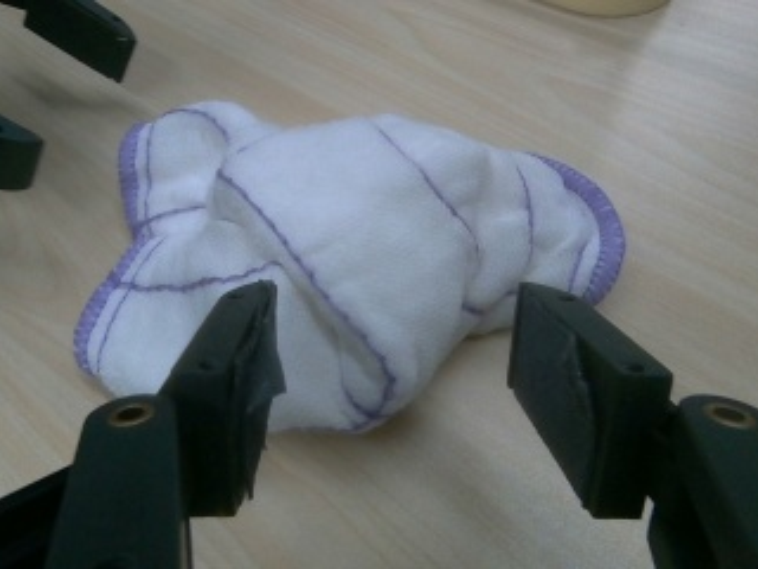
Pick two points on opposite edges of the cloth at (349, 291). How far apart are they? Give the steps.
Real size ≈ 8.5 cm
Edges: (319, 428), (390, 116)
Size in pixels = √((390 - 319)² + (428 - 116)²) = 320 px
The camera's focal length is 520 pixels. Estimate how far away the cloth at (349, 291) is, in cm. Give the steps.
Depth = focal length · real size / size in pixels = 520 · 8.5 / 320 = 13.8 cm
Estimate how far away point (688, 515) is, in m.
0.06
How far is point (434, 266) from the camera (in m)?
0.13
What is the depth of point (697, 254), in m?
0.16
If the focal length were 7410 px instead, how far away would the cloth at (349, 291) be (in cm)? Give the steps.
Depth = focal length · real size / size in pixels = 7410 · 8.5 / 320 = 196.8 cm
